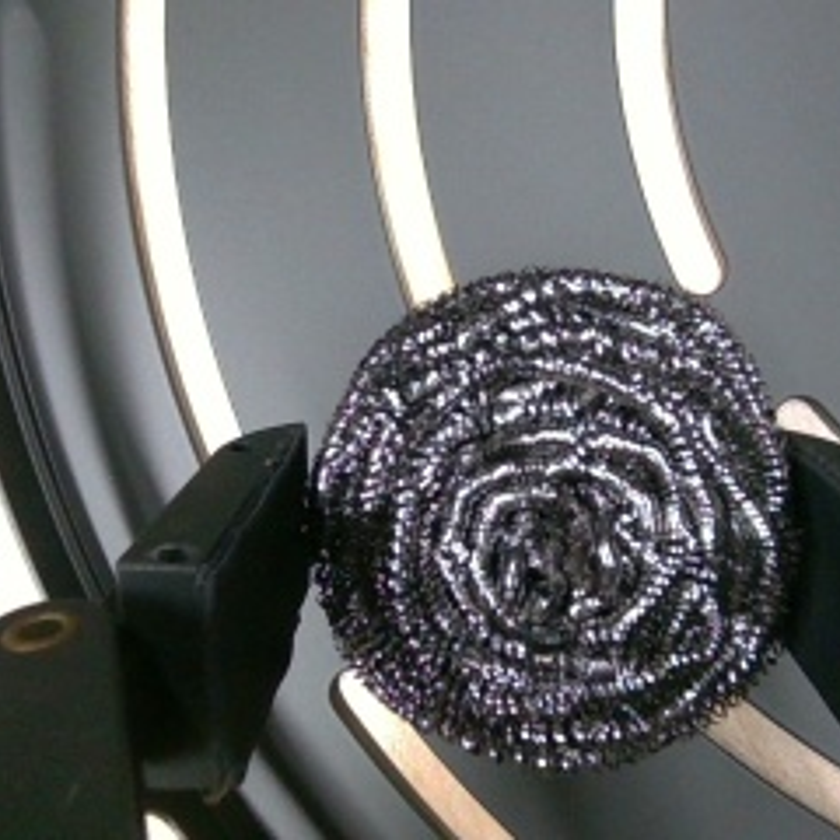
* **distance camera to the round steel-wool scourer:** 0.069 meters
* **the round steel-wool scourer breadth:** 0.045 meters
